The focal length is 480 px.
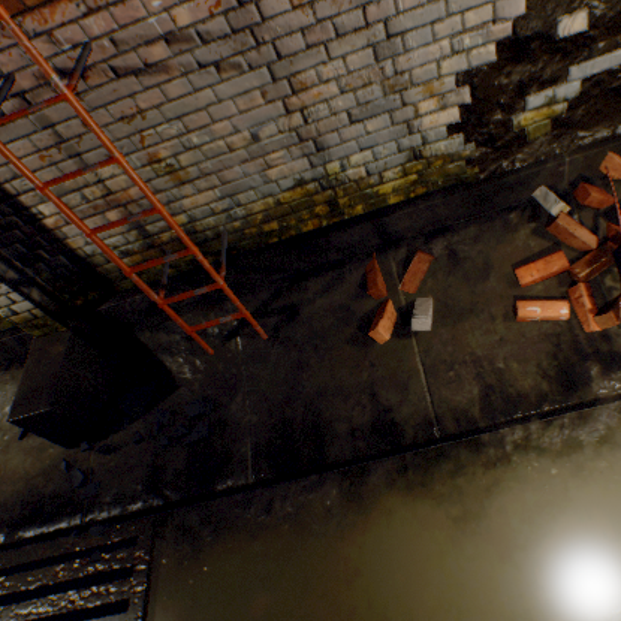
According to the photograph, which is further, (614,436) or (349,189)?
(349,189)

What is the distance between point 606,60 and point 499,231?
1093 mm

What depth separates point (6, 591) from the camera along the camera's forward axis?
135 inches

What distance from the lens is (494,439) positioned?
9.13 ft

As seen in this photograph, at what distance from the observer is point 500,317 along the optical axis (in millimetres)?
3045

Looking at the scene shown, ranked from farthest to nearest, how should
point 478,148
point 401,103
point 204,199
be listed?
1. point 204,199
2. point 478,148
3. point 401,103

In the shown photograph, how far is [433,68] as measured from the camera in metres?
2.62

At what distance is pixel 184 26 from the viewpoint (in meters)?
2.44

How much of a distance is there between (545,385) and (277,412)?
176cm

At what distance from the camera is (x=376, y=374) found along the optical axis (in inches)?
125

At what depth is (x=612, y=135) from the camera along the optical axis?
2.93m

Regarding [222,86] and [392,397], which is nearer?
[222,86]

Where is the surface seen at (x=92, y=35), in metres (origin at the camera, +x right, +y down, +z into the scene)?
(-0.99, -1.26, 2.46)

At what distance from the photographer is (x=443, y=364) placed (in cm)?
304

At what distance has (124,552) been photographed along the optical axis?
325cm

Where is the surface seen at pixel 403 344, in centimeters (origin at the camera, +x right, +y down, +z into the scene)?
(65, 24, 320)

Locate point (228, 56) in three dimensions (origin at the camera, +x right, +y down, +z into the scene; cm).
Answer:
(-39, -125, 255)

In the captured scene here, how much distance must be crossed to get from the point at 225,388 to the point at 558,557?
2.39 meters

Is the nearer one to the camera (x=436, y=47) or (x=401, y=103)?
(x=436, y=47)

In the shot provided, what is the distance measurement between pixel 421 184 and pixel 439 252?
1.52 feet

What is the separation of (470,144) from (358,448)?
2025 mm

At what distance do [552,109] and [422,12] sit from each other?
3.26 ft

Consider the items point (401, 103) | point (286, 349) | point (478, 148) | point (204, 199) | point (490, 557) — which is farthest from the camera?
point (286, 349)
